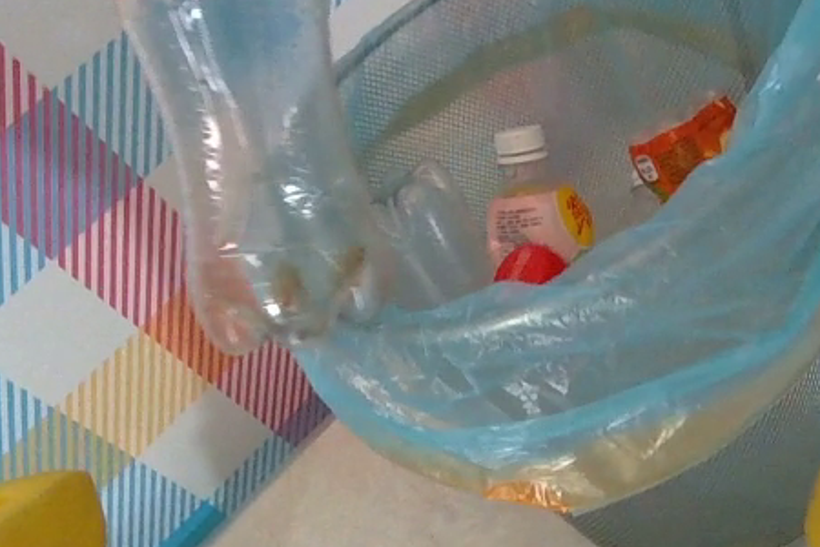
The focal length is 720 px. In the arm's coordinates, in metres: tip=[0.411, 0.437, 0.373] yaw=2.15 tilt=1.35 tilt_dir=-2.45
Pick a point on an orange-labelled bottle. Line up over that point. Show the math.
Orange-labelled bottle: pixel (680, 141)
Spot straight below the gripper: below the picture
Gap right in the picture ≈ 0.056 m
Gap up in the picture ≈ 0.279 m
Picture right, in the arm's axes = (cos(yaw), sin(yaw)) = (cos(2.15), sin(2.15)) = (-0.547, 0.837)
Picture up, in the arm's axes = (-sin(yaw), cos(yaw)) = (-0.837, -0.547)
Move = gap right × picture right + gap up × picture up = 0.056 × (-0.547, 0.837) + 0.279 × (-0.837, -0.547) = (-0.264, -0.106) m
Target = tip + move = (0.411, 0.437) + (-0.264, -0.106) = (0.147, 0.331) m
Length of the move = √((-0.264)² + (-0.106)²) = 0.284 m
Lined up to begin with (within 0.02 m)? 0.284 ≥ 0.02, so no
